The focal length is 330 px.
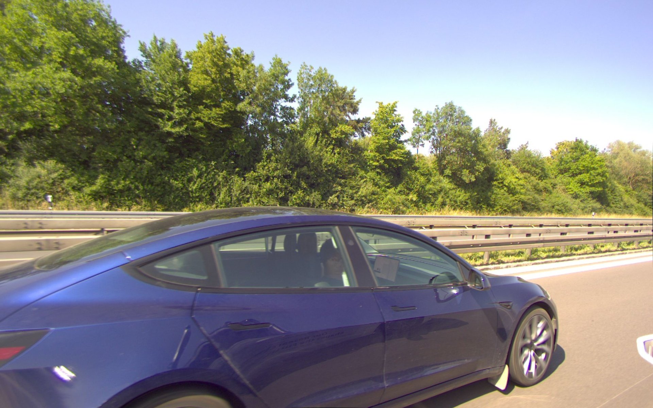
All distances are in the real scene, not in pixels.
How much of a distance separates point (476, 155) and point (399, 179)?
10937 millimetres

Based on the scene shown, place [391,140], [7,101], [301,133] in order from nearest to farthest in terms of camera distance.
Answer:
[7,101] → [301,133] → [391,140]

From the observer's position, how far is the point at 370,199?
2965 centimetres

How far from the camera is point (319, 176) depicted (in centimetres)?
2710

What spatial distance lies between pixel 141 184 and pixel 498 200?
119ft

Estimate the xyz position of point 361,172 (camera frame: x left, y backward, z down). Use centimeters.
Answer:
(-294, -3069, -296)

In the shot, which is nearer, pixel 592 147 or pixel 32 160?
pixel 32 160

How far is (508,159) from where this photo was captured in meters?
44.6

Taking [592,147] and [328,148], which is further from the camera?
[592,147]

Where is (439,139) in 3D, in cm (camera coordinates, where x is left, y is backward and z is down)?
(-1292, -3920, -757)

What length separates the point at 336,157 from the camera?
29751 millimetres

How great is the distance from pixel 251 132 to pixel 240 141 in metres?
1.77

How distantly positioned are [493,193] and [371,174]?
17.1 m

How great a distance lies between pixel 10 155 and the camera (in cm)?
1895

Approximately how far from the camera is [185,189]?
74.2 feet

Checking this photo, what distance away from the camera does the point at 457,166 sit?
36152 mm

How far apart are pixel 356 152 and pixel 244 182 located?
14.6 meters

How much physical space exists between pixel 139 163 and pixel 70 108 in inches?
174

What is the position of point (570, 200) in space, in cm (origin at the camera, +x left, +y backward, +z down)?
(-3687, -5113, -87)

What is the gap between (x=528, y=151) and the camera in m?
48.7

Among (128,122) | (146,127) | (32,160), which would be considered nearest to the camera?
(32,160)

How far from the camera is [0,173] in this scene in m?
18.0

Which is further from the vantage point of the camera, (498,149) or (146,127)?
(498,149)
